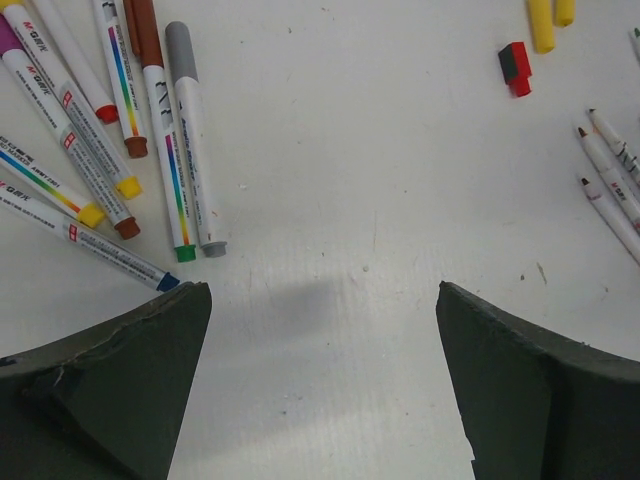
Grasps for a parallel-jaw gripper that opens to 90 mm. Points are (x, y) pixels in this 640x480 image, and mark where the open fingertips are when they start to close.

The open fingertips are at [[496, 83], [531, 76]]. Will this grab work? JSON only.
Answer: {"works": true}

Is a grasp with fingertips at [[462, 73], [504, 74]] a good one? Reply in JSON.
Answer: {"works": false, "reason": "finger_hits_object"}

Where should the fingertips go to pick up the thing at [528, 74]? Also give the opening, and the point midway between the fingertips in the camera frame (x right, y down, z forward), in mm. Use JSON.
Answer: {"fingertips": [[495, 24], [528, 123]], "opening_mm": 71, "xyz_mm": [130, -116, 264]}

